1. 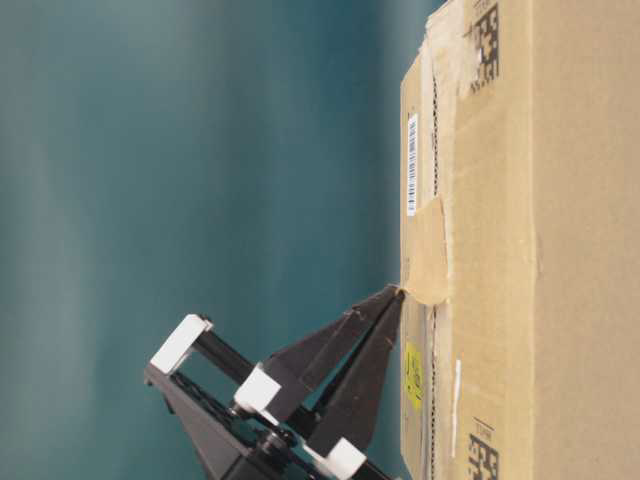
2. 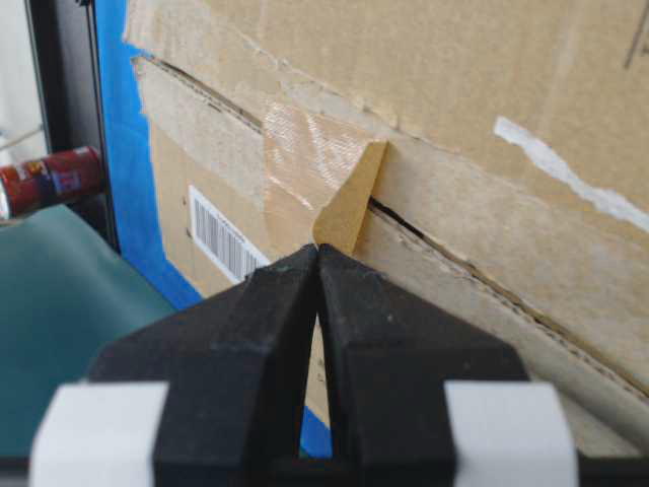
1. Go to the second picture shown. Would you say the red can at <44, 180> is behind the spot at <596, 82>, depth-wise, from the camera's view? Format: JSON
{"value": true}
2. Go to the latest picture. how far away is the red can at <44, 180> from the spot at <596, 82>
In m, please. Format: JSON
{"value_m": 0.573}
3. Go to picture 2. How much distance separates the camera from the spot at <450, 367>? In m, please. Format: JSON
{"value_m": 0.072}
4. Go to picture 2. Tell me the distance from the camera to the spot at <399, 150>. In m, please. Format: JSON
{"value_m": 0.145}
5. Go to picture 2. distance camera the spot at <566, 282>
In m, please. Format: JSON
{"value_m": 0.120}
